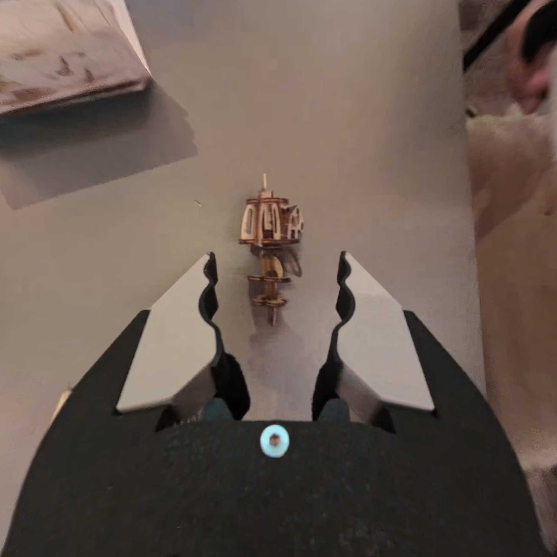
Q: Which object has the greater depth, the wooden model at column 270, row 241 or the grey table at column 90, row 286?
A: the grey table
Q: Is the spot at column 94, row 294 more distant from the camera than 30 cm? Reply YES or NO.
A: NO
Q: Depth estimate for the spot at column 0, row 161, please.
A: 20 cm
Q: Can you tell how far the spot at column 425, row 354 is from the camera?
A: 7 cm
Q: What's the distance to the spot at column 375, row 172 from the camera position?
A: 23 cm
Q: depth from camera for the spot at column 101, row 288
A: 20 cm
